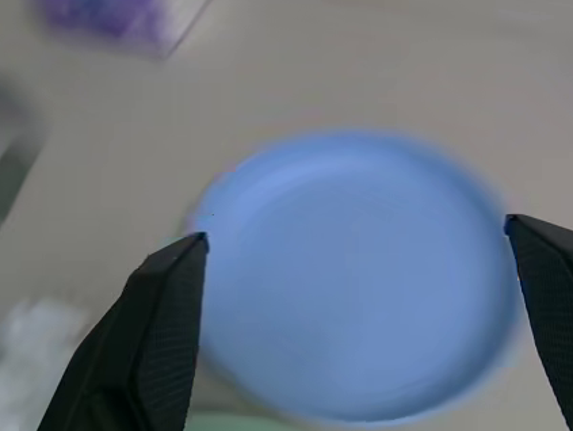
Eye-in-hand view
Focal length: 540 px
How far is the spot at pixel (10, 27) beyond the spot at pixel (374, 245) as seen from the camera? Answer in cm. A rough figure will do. 14 cm.
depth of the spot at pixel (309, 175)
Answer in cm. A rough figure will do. 38 cm.
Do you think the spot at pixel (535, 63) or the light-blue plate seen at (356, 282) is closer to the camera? The light-blue plate seen at (356, 282).
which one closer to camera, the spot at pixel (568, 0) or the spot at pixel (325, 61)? The spot at pixel (325, 61).
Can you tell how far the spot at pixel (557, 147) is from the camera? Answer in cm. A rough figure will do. 39 cm.
